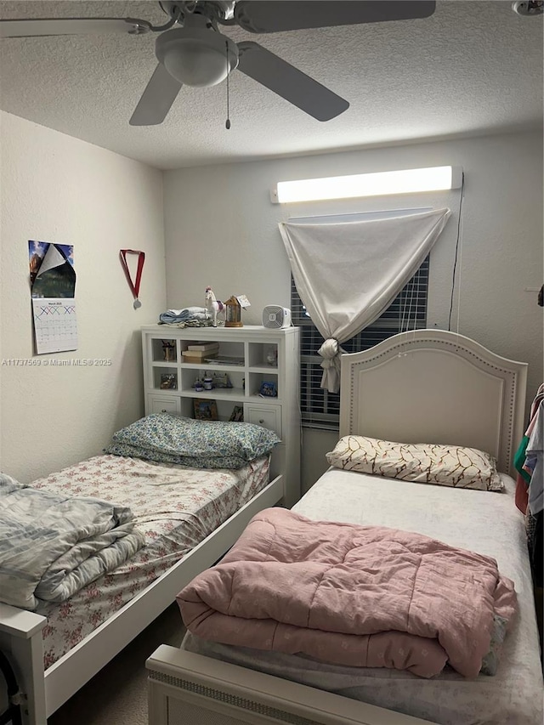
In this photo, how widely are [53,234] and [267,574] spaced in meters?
2.27

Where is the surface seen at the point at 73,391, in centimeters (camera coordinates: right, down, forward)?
(-120, 18, 309)

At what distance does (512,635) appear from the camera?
154cm

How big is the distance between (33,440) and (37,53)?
1.89 meters

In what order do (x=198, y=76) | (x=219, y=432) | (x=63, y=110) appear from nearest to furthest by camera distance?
(x=198, y=76)
(x=63, y=110)
(x=219, y=432)

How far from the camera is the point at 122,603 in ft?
6.53

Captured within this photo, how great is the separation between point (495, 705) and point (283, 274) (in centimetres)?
277

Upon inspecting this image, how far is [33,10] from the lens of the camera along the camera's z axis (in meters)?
1.70

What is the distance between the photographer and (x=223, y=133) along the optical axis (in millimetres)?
2920

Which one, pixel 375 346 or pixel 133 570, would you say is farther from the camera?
pixel 375 346

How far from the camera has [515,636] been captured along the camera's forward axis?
1.54 metres

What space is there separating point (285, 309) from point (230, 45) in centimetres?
209

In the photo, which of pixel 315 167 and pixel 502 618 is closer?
pixel 502 618

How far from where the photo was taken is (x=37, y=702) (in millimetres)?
1619

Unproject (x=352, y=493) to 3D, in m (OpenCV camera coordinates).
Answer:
(0.41, 0.67, 2.61)

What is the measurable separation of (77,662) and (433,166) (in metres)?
3.10

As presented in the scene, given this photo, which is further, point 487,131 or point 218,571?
point 487,131

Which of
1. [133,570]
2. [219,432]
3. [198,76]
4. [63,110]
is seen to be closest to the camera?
[198,76]

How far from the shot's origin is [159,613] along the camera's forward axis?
220 centimetres

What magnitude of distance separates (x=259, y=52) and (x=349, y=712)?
181cm

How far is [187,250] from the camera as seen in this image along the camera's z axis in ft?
12.5

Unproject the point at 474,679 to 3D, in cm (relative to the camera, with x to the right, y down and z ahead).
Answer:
(55, 85, 137)

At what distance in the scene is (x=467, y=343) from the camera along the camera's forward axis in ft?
9.89
